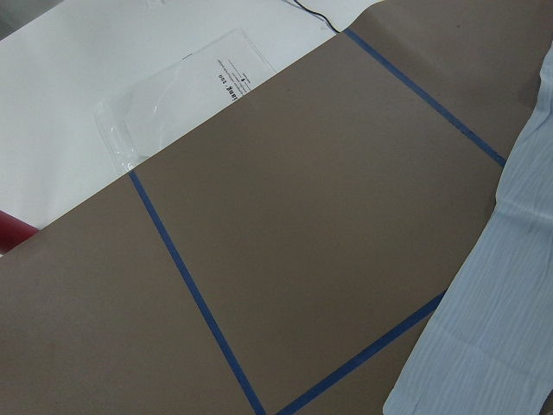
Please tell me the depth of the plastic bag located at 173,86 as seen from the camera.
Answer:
Somewhere near 0.805 m.
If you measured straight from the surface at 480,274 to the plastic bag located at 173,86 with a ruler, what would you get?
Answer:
Roughly 0.648 m.
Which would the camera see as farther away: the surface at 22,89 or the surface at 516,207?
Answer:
The surface at 22,89, it's more distant.
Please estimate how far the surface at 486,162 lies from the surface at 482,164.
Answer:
It's about 0.005 m.
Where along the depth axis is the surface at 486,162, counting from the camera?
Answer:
About 0.497 m from the camera.
